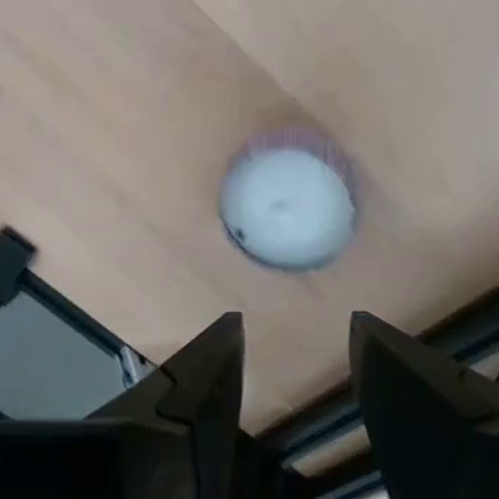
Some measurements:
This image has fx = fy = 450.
How far should the end effector advance along its axis to be level with the white bowl at <289, 207>, in centimeters?
Approximately 9.0 centimetres
Verify: TCP axis passes within 2 centimetres of the white bowl at <289, 207>. (yes/no)
Yes
